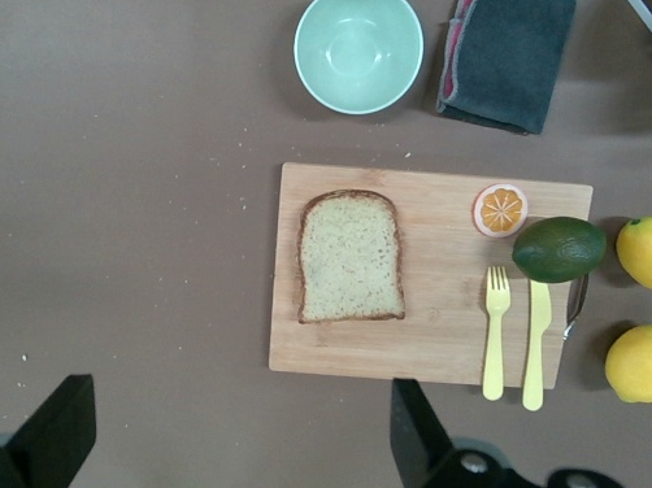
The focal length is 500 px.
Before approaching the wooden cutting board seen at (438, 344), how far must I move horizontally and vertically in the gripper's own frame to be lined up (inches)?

Move 7.5 inches to the right and 5.5 inches down.

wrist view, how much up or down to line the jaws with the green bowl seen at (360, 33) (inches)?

7.6 inches up in the wrist view.

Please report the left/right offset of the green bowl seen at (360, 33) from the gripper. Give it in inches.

Approximately 3.6 inches to the right.

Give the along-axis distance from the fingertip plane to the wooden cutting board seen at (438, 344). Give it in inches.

Estimated 15.1 inches.

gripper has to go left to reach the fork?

No

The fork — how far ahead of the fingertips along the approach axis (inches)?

Looks like 14.3 inches.

